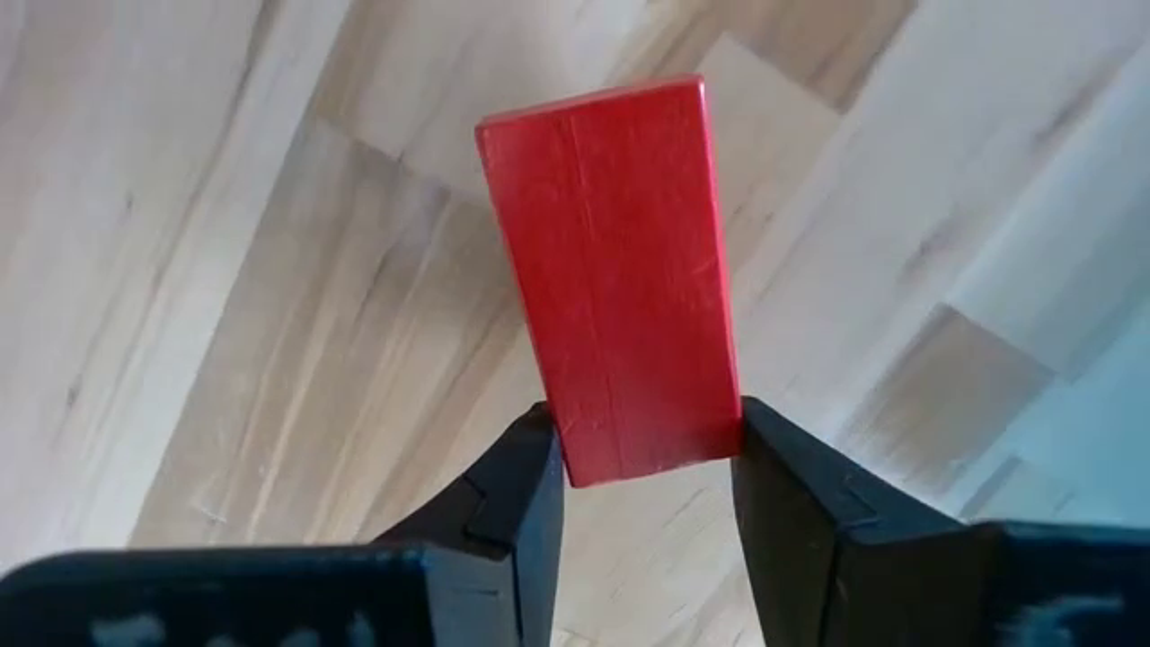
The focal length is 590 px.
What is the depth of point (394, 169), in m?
0.110
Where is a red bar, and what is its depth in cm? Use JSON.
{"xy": [597, 159], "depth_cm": 8.0}
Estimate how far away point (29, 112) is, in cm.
10.1
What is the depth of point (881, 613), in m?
0.055
